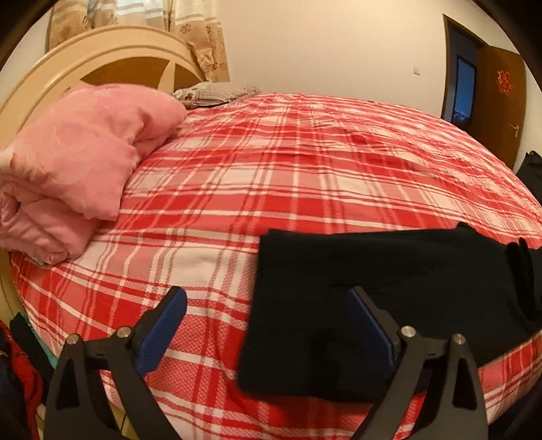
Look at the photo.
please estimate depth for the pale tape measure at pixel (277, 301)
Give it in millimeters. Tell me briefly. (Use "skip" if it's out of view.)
skip
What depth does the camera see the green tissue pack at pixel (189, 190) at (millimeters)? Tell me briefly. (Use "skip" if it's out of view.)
skip
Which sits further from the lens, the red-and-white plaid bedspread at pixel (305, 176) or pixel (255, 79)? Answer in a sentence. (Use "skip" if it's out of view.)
In terms of distance to the camera, between pixel (255, 79) and the red-and-white plaid bedspread at pixel (305, 176) the larger belongs to pixel (255, 79).
